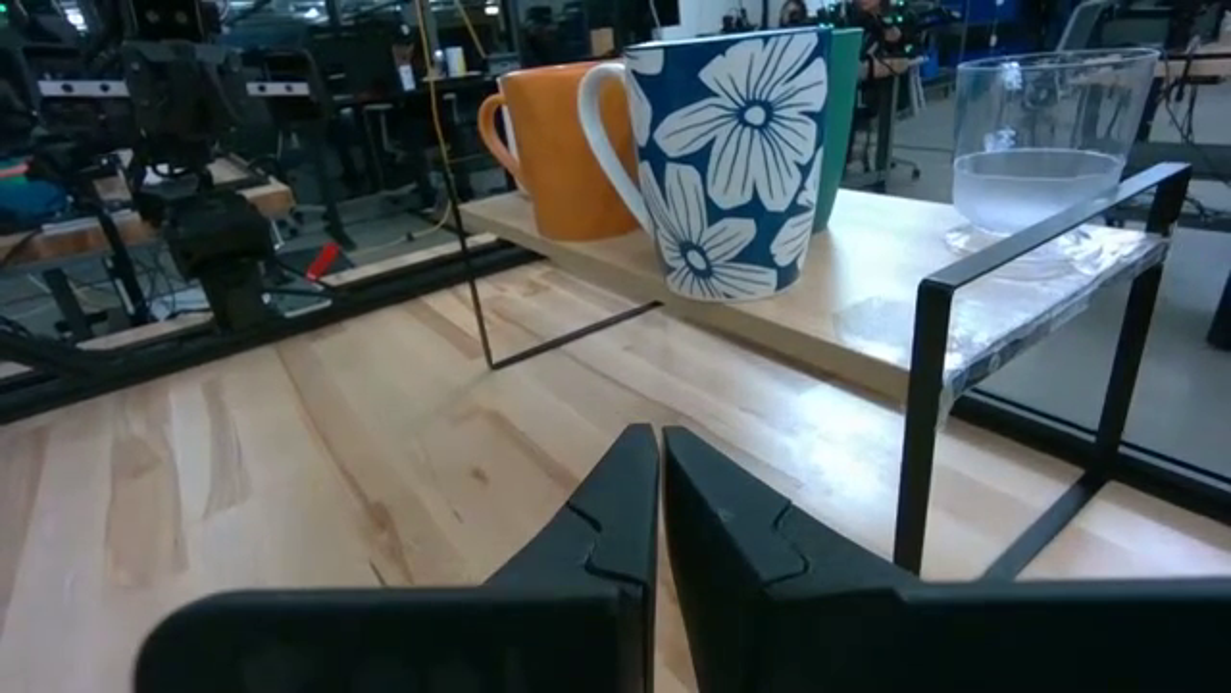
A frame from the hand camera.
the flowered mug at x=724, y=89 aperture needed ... 95 millimeters.
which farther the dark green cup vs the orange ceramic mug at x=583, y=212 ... The orange ceramic mug.
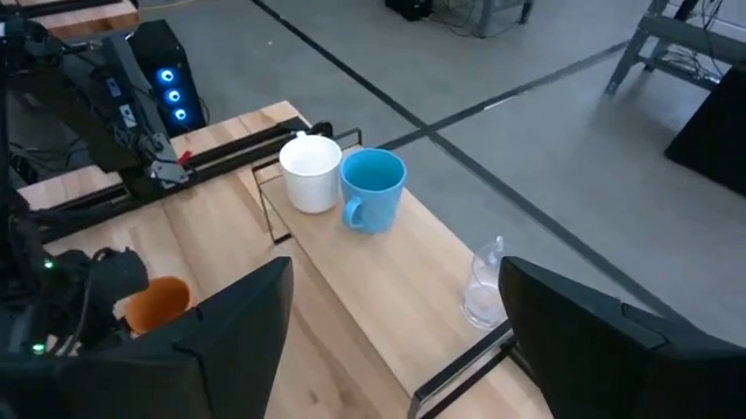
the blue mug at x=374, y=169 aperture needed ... 76 millimeters.
